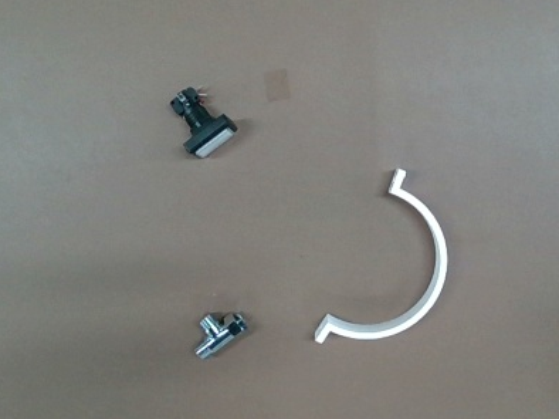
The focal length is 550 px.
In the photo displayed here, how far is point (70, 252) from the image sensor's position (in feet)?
1.924

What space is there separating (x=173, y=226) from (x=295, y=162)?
0.466ft

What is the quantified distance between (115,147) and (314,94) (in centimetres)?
20.8

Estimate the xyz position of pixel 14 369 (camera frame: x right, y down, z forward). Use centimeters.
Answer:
(-28.6, 17.4, 60.0)

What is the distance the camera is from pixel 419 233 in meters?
0.556

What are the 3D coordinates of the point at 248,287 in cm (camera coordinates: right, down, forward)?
(-3.1, 8.2, 57.4)

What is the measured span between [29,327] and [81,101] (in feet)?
0.804

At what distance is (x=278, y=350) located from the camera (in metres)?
0.577

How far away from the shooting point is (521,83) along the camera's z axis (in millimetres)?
538

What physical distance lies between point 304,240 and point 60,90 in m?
0.289

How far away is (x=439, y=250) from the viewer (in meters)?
0.545

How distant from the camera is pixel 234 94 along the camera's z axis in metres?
0.561

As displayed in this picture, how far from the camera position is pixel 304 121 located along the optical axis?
558 mm

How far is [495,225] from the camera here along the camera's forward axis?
0.549 metres

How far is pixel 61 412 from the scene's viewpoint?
1.967 feet

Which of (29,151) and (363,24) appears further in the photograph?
(29,151)

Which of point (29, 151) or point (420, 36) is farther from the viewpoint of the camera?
point (29, 151)

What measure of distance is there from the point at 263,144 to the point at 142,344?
9.74 inches

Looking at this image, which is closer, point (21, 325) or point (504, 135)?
point (504, 135)

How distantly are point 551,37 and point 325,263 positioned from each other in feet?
1.035

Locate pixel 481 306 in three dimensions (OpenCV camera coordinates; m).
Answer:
(0.211, 0.101, 0.556)
